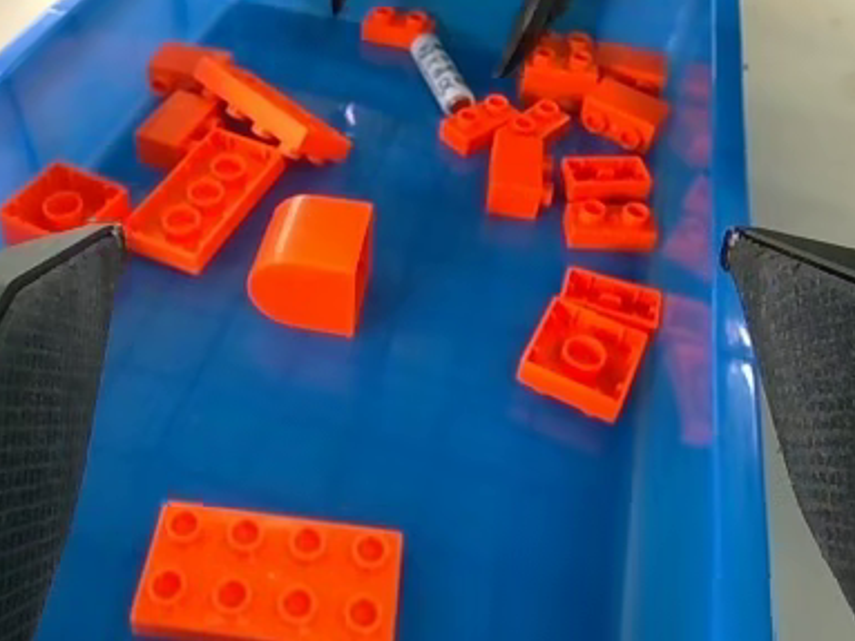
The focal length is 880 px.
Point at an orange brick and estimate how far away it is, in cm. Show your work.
Position in the image: (235, 577)
Opposite edges: (145, 565), (397, 601)
Span in the image = sqrt((397 - 145)**2 + (601 - 565)**2) = 255 px
Real span ~ 5.8 cm
Distance from the camera = focal length * real span / span in the image = 880 * 5.8 / 255 = 20.0 cm
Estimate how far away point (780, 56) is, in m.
0.41
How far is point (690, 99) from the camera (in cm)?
29.6
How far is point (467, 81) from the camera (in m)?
0.37
